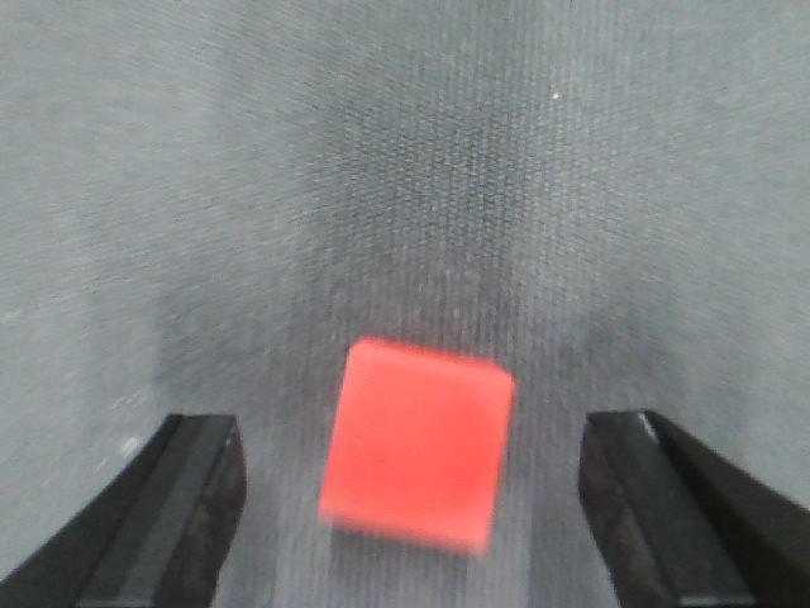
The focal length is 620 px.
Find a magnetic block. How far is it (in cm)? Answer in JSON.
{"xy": [423, 414], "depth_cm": 12.8}
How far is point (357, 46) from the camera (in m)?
0.16
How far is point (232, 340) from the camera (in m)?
0.16
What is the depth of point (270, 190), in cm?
16.3
